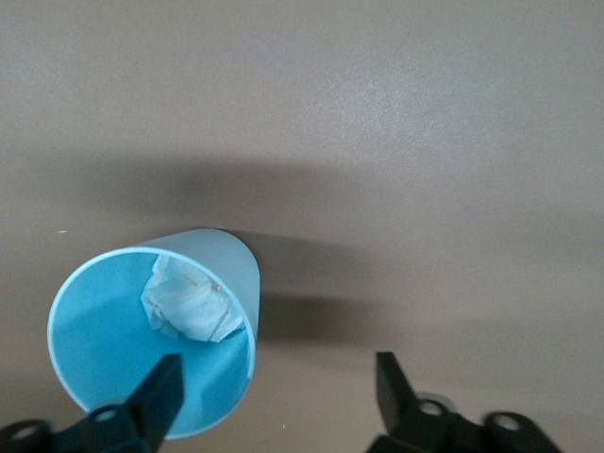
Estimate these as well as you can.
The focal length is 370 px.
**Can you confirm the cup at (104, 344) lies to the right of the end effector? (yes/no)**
no

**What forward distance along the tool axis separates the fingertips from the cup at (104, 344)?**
0.5 cm

